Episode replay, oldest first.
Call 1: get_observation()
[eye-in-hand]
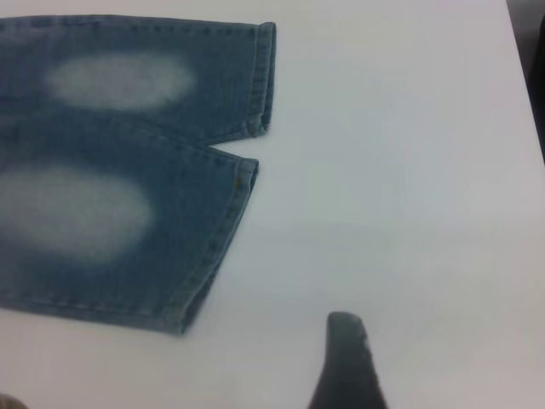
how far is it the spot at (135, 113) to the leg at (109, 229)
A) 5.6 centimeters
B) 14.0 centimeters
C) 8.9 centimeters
B
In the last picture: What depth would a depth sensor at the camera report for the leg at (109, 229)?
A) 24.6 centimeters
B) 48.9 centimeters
B
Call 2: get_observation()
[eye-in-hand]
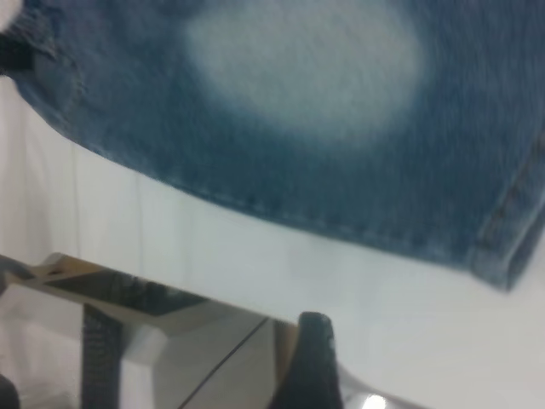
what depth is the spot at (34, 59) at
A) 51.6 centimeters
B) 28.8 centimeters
A
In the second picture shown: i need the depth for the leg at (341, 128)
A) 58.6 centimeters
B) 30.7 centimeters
B
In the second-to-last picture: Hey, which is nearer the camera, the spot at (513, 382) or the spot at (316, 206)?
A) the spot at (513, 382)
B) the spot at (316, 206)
A
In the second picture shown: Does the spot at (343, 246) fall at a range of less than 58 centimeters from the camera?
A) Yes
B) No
A
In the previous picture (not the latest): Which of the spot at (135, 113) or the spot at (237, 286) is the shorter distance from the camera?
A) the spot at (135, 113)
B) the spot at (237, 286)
B
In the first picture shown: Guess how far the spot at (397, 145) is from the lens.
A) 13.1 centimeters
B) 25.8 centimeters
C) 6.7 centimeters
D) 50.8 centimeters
D
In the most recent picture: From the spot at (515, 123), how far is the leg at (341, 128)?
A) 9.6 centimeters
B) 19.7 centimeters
A
